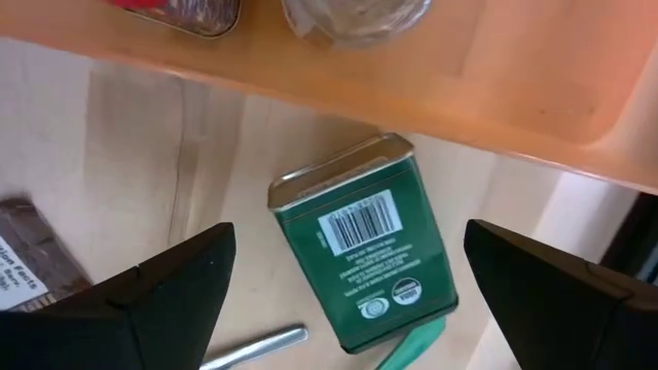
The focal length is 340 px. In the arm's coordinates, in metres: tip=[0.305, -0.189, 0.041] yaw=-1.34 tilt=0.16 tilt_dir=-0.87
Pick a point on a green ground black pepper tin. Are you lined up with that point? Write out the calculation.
Green ground black pepper tin: pixel (348, 205)
Going straight down, the gripper lands at: (347, 216)
Gap right in the picture: about 0.000 m
Gap up in the picture: about 0.005 m
Picture right, in the arm's axes = (cos(yaw), sin(yaw)) = (cos(-1.34), sin(-1.34)) = (0.229, -0.973)
Picture up, in the arm's axes = (-sin(yaw), cos(yaw)) = (0.973, 0.229)
Move = gap right * picture right + gap up * picture up = 0.000 * (0.229, -0.973) + 0.005 * (0.973, 0.229) = (0.005, 0.001) m
New position = tip + move = (0.305, -0.189) + (0.005, 0.001) = (0.310, -0.188) m
Distance to move = sqrt(0.005^2 + 0.001^2) = 0.005 m
Lined up (within 0.02 m)? 0.005 < 0.02, so yes
